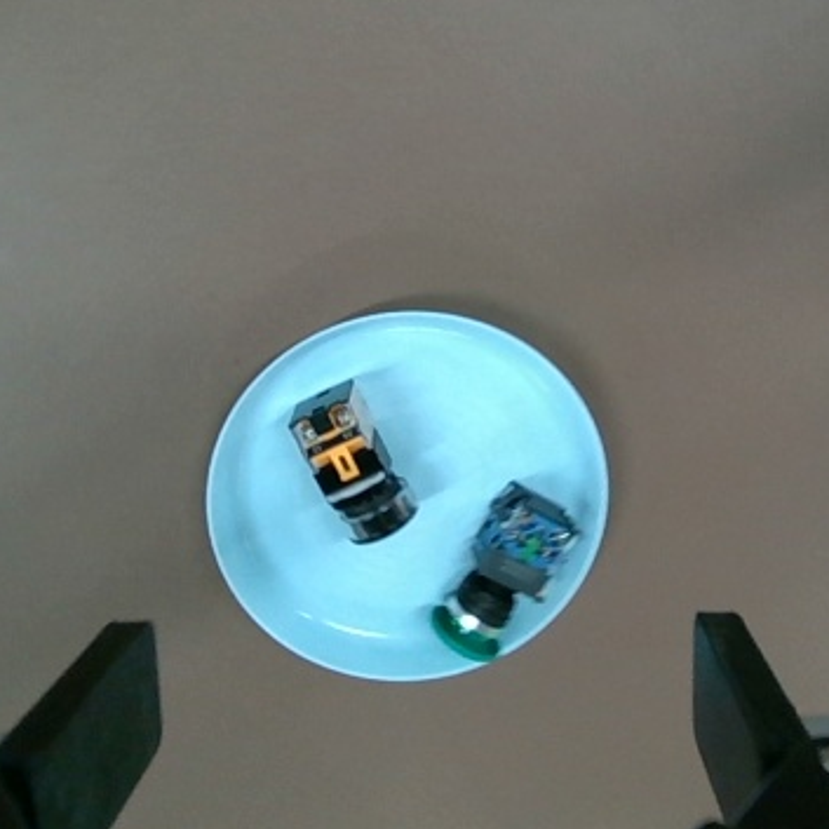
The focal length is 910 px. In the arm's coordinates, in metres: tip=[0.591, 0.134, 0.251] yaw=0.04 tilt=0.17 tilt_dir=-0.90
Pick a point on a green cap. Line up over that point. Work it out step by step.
Green cap: at (510, 562)
Spot straight below the gripper: (410, 314)
Error right in the picture ≈ 0.041 m
Error up in the picture ≈ -0.116 m
Picture right, in the arm's axes = (cos(yaw), sin(yaw)) = (cos(0.04), sin(0.04)) = (0.999, 0.040)
Picture up, in the arm's axes = (-sin(yaw), cos(yaw)) = (-0.040, 0.999)
Move = error right * picture right + error up * picture up = 0.041 * (0.999, 0.040) + (-0.116) * (-0.040, 0.999) = (0.046, -0.114) m
Goal = tip + move = (0.591, 0.134) + (0.046, -0.114) = (0.637, 0.020) m
Length of the move = sqrt(0.046^2 + (-0.114)^2) = 0.123 m
Lined up already (within 0.02 m)? 0.123 >= 0.02, so no
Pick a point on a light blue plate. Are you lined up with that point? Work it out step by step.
Light blue plate: at (433, 369)
Spot straight below the gripper: (410, 314)
Error right in the picture ≈ 0.010 m
Error up in the picture ≈ -0.030 m
Picture right, in the arm's axes = (cos(yaw), sin(yaw)) = (cos(0.04), sin(0.04)) = (0.999, 0.040)
Picture up, in the arm's axes = (-sin(yaw), cos(yaw)) = (-0.040, 0.999)
Move = error right * picture right + error up * picture up = 0.010 * (0.999, 0.040) + (-0.030) * (-0.040, 0.999) = (0.011, -0.030) m
Goal = tip + move = (0.591, 0.134) + (0.011, -0.030) = (0.602, 0.104) m
Length of the move = sqrt(0.011^2 + (-0.030)^2) = 0.032 m
Lined up (within 0.02 m)? 0.032 >= 0.02, so no
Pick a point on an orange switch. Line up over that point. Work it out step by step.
Orange switch: at (344, 463)
Spot straight below the gripper: (410, 314)
Error right in the picture ≈ -0.031 m
Error up in the picture ≈ -0.060 m
Picture right, in the arm's axes = (cos(yaw), sin(yaw)) = (cos(0.04), sin(0.04)) = (0.999, 0.040)
Picture up, in the arm's axes = (-sin(yaw), cos(yaw)) = (-0.040, 0.999)
Move = error right * picture right + error up * picture up = -0.031 * (0.999, 0.040) + (-0.060) * (-0.040, 0.999) = (-0.029, -0.061) m
Goal = tip + move = (0.591, 0.134) + (-0.029, -0.061) = (0.562, 0.073) m
Length of the move = sqrt((-0.029)^2 + (-0.061)^2) = 0.068 m
Lined up already (within 0.02 m)? 0.068 >= 0.02, so no
